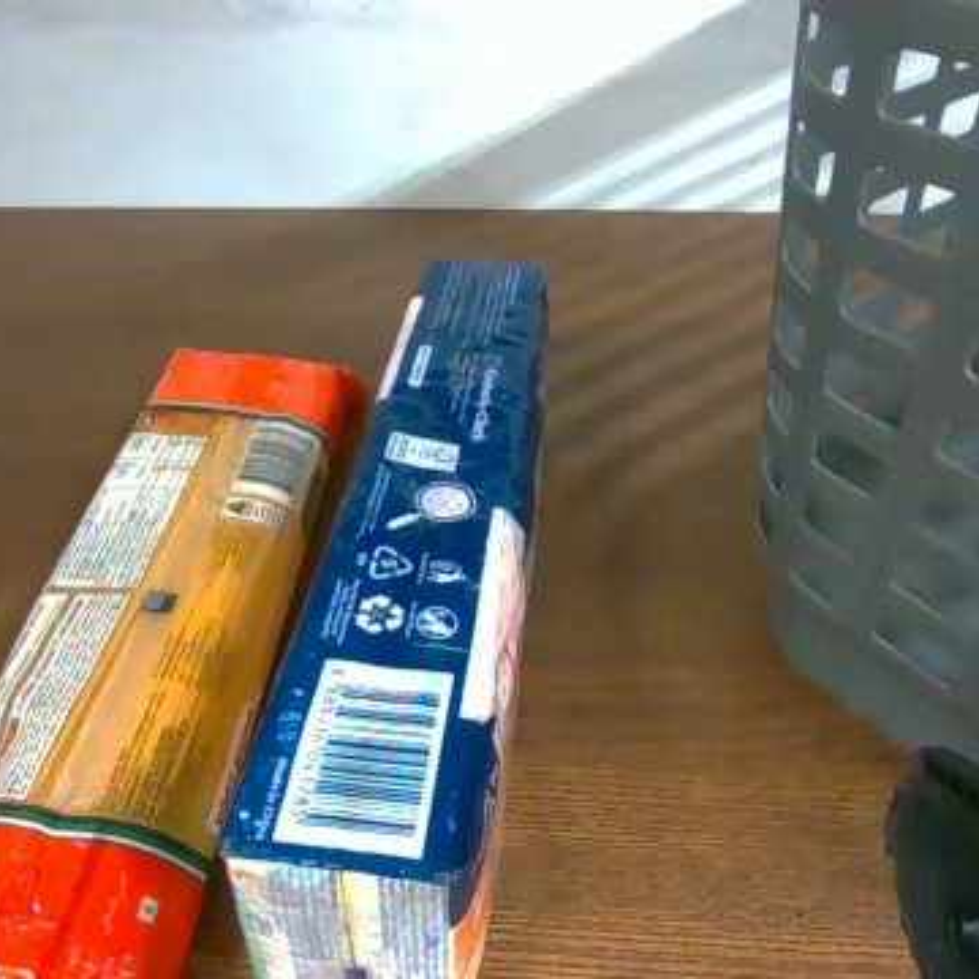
depth at the blue box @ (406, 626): 22 centimetres
lateral correction for the orange-red pasta packet: left by 10 centimetres
the blue box lateral side vs the fingertips: left
